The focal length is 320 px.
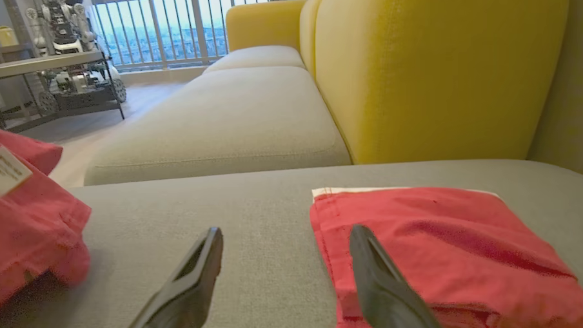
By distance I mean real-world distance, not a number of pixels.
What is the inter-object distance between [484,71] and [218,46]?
12.497 feet

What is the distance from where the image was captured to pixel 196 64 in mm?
4015

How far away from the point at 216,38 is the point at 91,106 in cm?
179.4

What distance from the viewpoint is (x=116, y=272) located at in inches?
10.13

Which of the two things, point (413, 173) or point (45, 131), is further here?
point (45, 131)

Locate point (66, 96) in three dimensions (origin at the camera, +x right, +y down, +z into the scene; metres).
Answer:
(-1.861, -0.556, 2.644)

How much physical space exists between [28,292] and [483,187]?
0.468m

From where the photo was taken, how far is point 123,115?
7.910 feet

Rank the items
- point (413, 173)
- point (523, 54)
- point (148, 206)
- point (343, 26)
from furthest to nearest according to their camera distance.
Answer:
point (343, 26), point (523, 54), point (413, 173), point (148, 206)

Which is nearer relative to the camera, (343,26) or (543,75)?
(543,75)

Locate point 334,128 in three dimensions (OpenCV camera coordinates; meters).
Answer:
(0.098, -0.079, 0.755)

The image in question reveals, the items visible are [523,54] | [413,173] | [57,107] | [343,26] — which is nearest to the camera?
[413,173]

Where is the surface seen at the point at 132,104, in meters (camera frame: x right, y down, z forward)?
(-1.394, -0.516, 2.835)

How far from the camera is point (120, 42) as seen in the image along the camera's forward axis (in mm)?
3926

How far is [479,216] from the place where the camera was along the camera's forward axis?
0.245m

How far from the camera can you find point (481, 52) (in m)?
0.525

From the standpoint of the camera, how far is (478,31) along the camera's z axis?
0.515 meters

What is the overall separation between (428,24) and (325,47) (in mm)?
682

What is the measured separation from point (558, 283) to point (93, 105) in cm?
305.7

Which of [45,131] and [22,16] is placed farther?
[22,16]

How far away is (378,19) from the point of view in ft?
1.801

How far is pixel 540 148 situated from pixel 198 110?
750mm

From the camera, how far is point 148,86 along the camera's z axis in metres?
3.671
